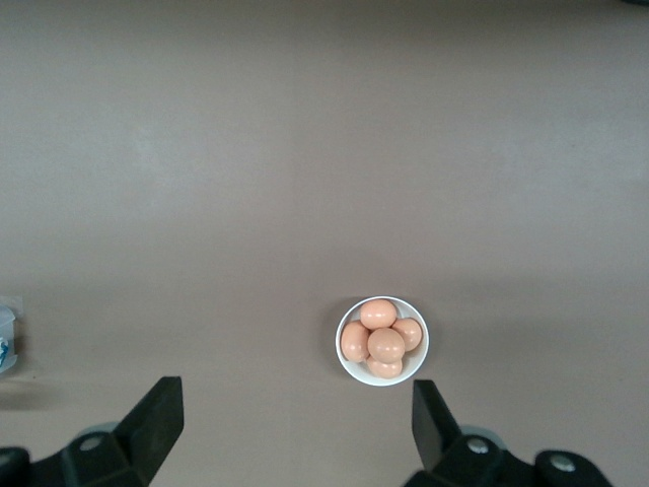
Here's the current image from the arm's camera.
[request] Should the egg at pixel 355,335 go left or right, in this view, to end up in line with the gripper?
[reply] left
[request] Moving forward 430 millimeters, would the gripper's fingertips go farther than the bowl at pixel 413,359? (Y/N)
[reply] Y
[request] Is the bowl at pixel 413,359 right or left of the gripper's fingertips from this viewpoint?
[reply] right
